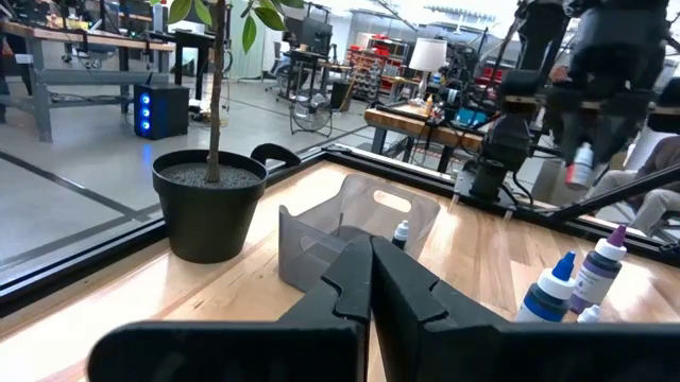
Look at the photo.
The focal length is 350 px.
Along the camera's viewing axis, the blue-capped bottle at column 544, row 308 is 30.6 cm out.
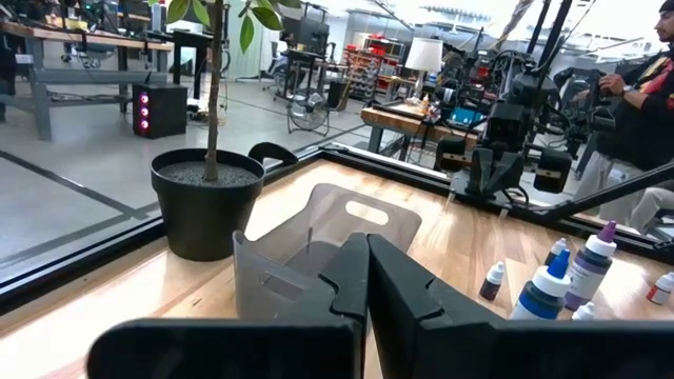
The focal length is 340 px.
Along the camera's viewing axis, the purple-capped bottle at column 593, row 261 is 40.8 cm out.
